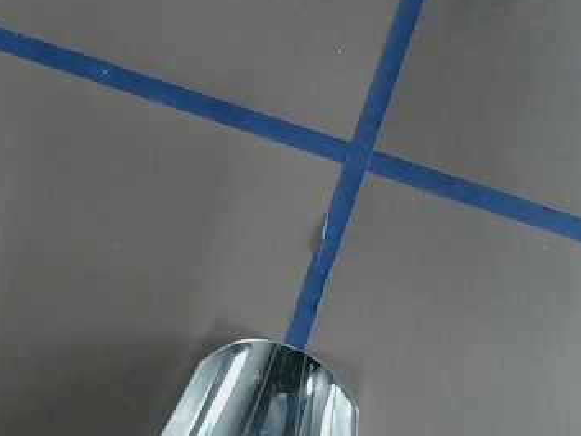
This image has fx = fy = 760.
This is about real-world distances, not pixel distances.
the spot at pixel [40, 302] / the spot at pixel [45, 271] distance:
0.014 meters
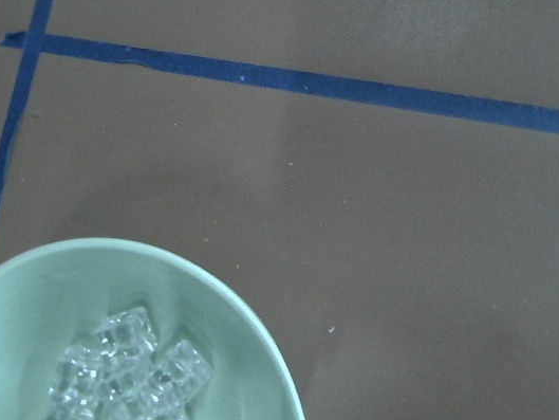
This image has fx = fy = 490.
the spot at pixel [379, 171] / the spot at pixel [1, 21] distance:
0.209 meters
